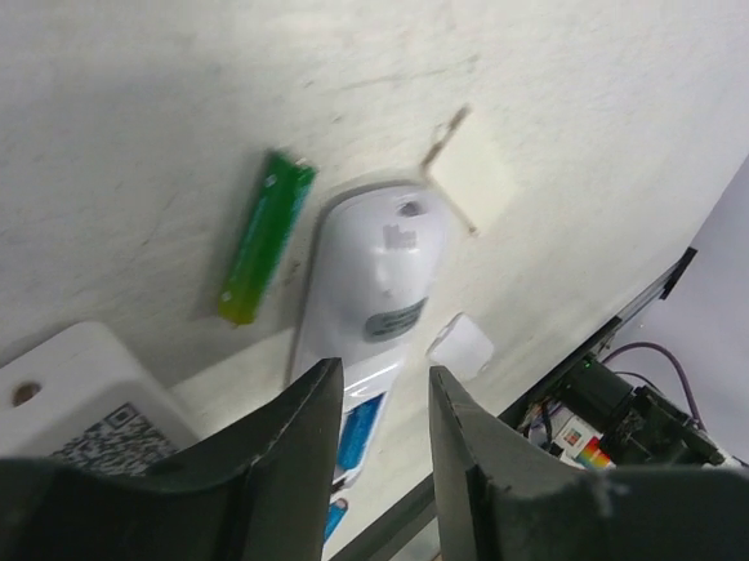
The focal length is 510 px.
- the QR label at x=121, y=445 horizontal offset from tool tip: 2.1 in to the left
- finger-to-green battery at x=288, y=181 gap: 2.5 in
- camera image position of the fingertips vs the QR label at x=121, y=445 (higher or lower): higher
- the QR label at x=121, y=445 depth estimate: 4.1 in
